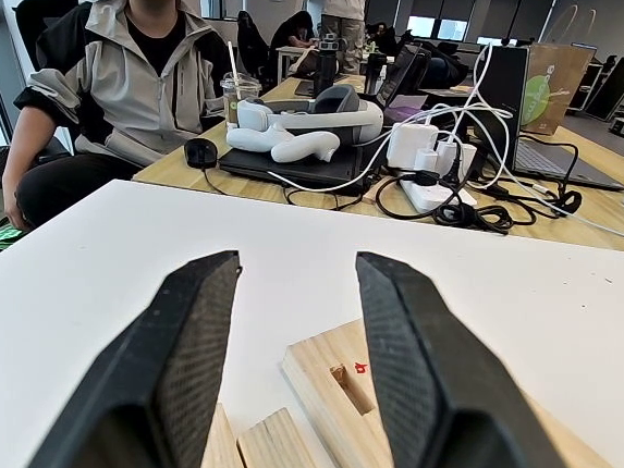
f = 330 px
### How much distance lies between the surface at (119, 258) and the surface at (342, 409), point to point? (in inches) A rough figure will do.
11

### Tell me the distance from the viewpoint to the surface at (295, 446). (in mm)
183

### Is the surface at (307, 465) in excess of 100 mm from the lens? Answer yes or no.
yes

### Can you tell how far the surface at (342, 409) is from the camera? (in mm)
204

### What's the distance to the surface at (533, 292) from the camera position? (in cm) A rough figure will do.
38

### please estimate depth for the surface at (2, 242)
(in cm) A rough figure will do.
127

